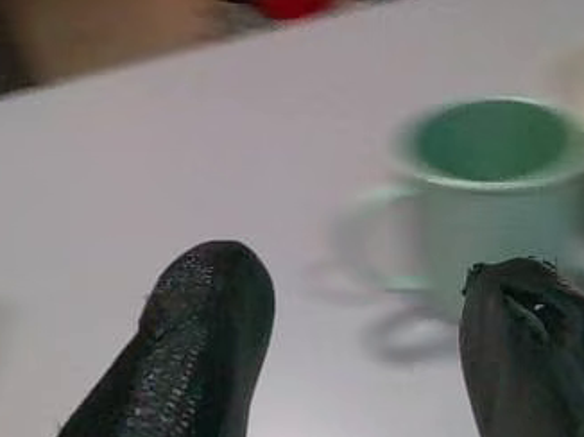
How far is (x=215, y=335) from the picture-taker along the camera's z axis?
73 mm

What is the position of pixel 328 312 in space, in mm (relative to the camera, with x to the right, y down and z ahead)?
(18, 47, 361)

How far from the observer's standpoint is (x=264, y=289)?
95 mm

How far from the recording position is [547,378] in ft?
0.23

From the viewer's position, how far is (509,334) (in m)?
0.08

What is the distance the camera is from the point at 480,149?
0.35 meters

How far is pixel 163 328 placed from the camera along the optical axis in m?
0.07

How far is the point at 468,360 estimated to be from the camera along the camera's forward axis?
0.10 meters

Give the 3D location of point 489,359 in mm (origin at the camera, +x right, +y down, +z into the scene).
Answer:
(24, 17, 89)

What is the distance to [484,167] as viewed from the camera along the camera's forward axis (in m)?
0.36

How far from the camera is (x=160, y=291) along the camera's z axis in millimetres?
82
